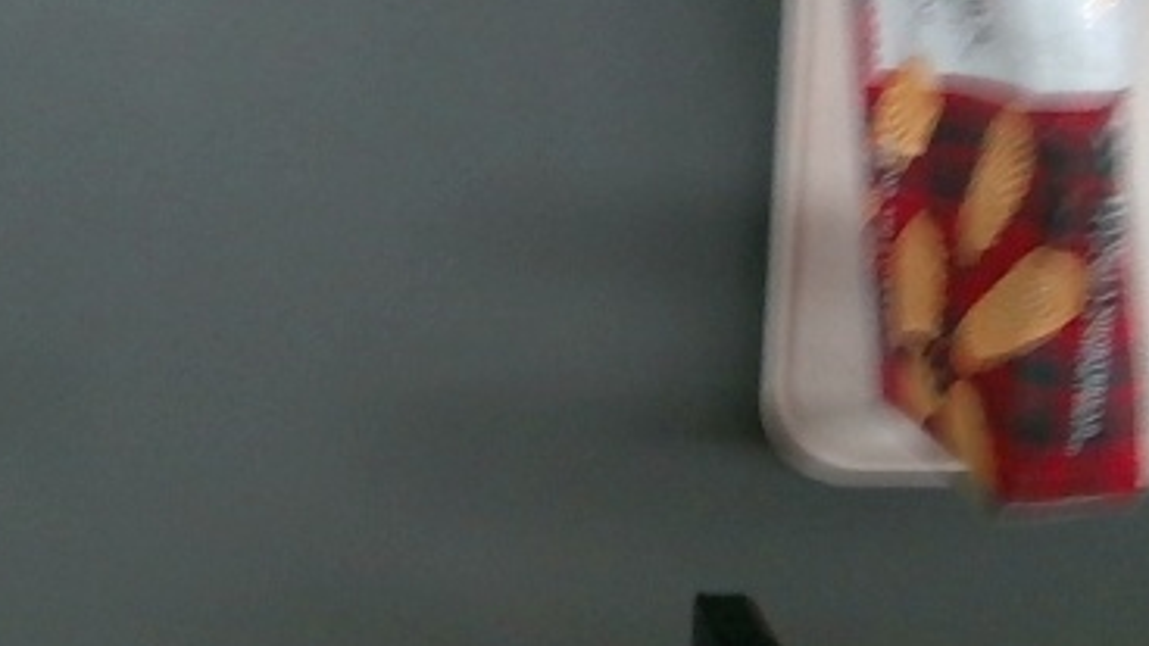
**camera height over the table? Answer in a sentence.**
It's 42.7 cm up.

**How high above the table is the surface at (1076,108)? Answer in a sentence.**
It's 10.7 cm up.

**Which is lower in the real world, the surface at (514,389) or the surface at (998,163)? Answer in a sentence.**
It's the surface at (514,389).

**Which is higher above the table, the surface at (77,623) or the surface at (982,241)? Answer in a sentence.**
The surface at (982,241) is higher.

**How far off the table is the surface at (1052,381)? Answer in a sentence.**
Its height is 10.5 cm.

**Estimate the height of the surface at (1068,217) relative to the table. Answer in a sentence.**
It's 10.7 cm up.

